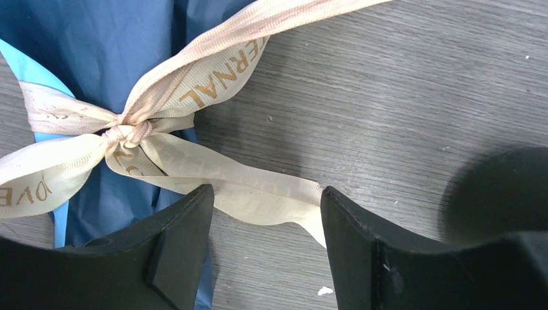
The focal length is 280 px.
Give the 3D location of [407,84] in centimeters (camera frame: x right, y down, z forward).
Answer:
(8.6, -4.7, 17.4)

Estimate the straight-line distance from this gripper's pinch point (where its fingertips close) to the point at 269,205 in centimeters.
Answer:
1.7

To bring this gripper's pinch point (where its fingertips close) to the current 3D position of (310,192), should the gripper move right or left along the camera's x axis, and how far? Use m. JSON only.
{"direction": "right", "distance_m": 0.028}

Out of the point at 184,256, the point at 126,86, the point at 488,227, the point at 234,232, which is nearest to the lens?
the point at 184,256

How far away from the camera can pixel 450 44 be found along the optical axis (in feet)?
0.557

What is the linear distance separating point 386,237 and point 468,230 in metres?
0.125

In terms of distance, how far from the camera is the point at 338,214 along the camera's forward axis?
111mm

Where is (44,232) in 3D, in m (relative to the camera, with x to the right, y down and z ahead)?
(-0.158, 0.051, 0.193)

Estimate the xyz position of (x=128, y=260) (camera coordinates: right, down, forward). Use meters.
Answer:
(-0.032, 0.023, 0.063)

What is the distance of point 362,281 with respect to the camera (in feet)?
0.276

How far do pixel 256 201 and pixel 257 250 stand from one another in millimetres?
54

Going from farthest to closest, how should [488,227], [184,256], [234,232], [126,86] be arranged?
[234,232] > [488,227] > [126,86] > [184,256]

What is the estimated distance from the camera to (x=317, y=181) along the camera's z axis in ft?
0.612

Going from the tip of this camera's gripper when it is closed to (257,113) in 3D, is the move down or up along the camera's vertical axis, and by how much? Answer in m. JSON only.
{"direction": "up", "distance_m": 0.046}

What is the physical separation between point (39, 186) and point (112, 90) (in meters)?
0.052

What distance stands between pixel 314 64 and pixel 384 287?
137 mm

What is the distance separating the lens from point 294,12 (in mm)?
107

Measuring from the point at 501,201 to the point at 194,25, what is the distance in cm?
18.8

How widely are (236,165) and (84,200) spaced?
0.079m

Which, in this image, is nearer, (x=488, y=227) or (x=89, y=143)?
(x=89, y=143)

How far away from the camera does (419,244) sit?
0.070 metres

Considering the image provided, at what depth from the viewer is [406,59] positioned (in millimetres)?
171

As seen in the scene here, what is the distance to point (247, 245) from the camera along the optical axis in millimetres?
195

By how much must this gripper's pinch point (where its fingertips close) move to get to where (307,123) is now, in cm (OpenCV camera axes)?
(2.6, -4.1, 3.0)

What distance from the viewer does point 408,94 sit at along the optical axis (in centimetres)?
17.6

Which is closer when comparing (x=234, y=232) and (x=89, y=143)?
(x=89, y=143)
